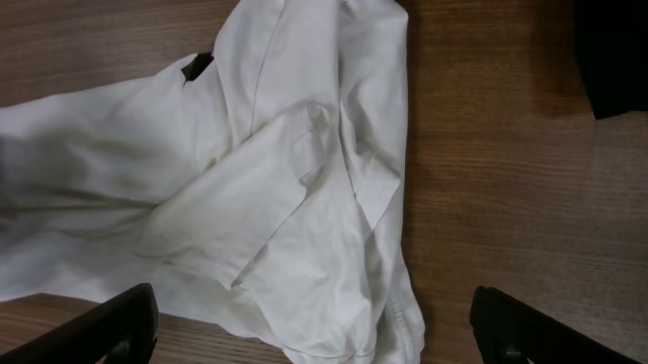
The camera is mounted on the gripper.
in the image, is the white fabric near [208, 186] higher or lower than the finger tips Higher
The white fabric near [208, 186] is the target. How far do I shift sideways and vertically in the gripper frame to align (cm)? 8.7 centimeters left / 3.7 centimeters down
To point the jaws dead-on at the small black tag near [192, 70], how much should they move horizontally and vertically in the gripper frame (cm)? 9.4 centimeters left / 4.6 centimeters up
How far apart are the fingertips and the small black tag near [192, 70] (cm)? Approximately 20.6 centimeters
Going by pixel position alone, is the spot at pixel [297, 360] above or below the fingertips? Below
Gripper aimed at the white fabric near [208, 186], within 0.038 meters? No
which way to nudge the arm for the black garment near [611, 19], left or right Right
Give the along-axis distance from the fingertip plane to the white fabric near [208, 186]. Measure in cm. Approximately 15.4 centimeters
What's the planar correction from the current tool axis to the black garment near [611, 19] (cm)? 15.3 centimeters right / 7.7 centimeters up
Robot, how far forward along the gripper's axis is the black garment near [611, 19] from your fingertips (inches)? Approximately 4.8 inches
